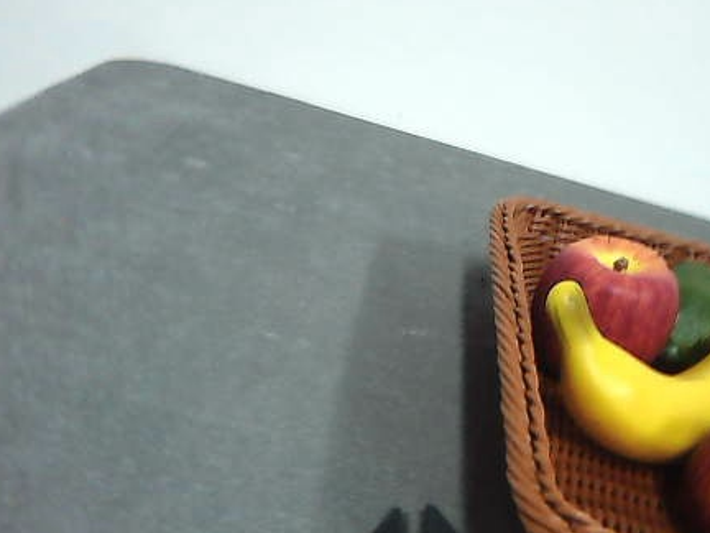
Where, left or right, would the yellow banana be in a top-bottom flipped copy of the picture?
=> right
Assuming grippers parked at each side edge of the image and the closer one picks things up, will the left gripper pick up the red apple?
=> no
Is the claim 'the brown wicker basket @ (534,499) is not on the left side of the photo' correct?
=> yes
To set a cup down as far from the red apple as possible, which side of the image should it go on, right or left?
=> left
